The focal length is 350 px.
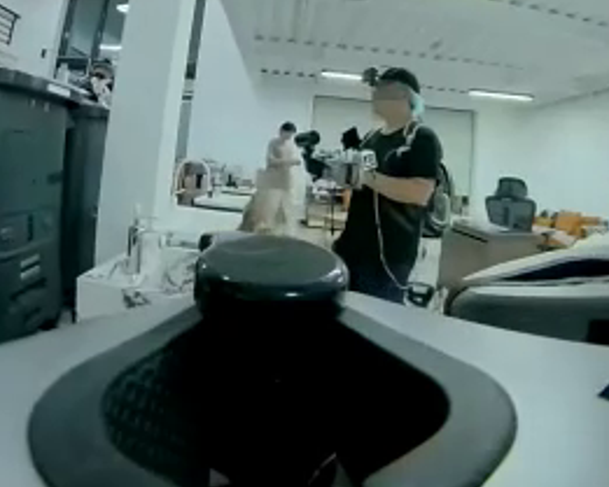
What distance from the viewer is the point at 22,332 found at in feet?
3.274

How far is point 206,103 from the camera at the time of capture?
479.2cm

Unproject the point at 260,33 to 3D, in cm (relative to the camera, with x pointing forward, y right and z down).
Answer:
(385.9, -52.9, -263.1)

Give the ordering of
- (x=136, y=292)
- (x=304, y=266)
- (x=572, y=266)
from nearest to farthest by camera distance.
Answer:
(x=304, y=266)
(x=572, y=266)
(x=136, y=292)

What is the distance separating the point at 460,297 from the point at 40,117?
1247 millimetres

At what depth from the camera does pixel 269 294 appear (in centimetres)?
8.7

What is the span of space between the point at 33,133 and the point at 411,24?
3.729 m

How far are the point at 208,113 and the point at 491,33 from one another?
12.942 ft

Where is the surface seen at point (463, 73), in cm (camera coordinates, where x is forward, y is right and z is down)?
(390.1, 206.5, -199.8)

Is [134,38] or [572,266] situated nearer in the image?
[572,266]

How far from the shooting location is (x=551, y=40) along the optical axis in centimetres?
314.9

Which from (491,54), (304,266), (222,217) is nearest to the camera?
(304,266)

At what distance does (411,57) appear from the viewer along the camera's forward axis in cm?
392.6

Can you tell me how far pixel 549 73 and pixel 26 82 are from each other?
17.529 feet

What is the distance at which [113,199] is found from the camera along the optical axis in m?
1.282

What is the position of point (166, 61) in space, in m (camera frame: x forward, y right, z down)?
(1.174, -0.543, -0.694)

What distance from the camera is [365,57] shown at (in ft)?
12.971

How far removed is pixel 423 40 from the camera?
3.608 metres

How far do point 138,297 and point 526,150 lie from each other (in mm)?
5119

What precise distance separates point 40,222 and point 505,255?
3111mm

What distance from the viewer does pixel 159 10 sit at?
1.119 meters

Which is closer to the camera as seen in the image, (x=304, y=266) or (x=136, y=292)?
(x=304, y=266)

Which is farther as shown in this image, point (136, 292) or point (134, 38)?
point (134, 38)
